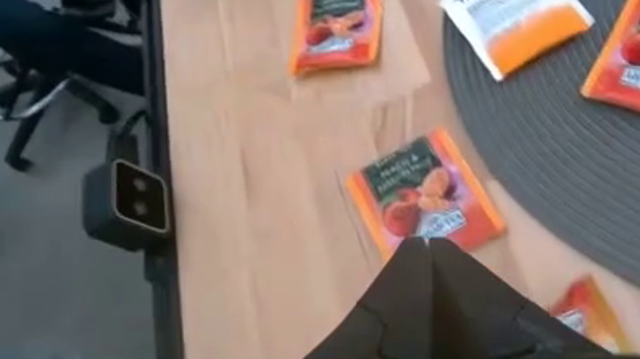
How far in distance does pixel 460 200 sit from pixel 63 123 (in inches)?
76.41

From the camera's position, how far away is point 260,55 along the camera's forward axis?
15.55 inches

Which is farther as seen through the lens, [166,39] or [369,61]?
[166,39]

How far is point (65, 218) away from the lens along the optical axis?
1731mm

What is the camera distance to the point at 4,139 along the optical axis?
2075 millimetres

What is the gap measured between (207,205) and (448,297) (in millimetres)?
295

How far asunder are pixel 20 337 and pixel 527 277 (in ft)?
5.63

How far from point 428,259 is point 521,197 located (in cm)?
19.1

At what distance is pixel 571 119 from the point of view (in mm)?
264

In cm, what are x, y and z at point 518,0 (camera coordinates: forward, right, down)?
(30.2, 12.0, -10.8)

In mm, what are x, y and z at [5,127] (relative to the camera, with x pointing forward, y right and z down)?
(2100, -1177, -196)

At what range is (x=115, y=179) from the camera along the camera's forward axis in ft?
1.09

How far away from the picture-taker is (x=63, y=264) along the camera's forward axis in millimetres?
1645

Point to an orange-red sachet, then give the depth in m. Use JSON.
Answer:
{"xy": [421, 190], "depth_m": 0.287}

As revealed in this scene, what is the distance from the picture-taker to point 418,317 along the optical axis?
0.07 metres

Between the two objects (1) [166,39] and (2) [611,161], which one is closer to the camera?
(2) [611,161]

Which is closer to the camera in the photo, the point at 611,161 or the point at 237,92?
the point at 611,161

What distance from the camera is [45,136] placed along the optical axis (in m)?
1.96
